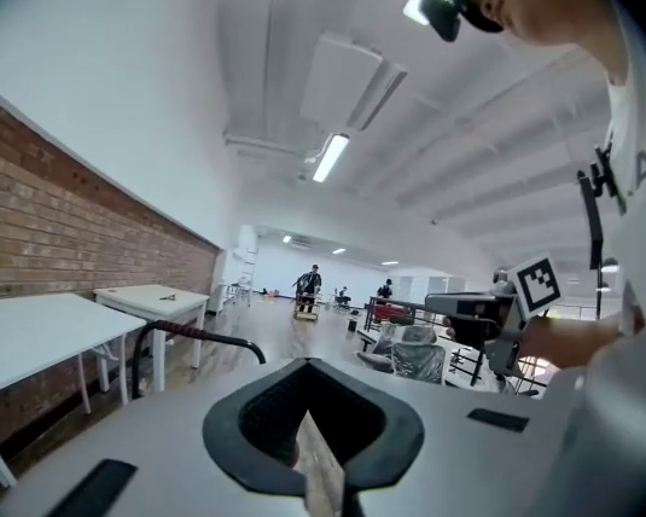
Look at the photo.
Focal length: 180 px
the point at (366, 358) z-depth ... 7.0 ft
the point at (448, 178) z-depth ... 10.7 ft
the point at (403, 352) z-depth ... 4.9 ft
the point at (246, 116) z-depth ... 6.9 ft
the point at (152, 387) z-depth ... 2.9 ft
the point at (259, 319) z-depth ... 12.9 ft
